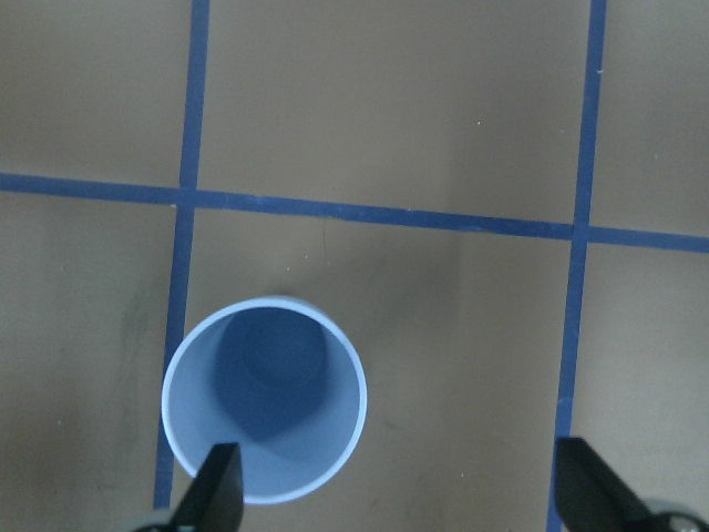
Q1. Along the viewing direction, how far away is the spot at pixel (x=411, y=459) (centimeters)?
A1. ~30.9 centimeters

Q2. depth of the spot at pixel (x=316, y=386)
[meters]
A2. ~0.291 meters

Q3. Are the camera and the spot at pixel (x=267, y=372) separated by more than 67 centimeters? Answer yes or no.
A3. No

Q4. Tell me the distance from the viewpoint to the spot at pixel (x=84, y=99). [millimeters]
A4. ~286 millimeters

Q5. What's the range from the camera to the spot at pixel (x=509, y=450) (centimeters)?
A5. ~31.3 centimeters

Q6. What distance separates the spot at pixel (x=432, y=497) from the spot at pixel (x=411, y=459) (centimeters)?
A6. ~2.7 centimeters

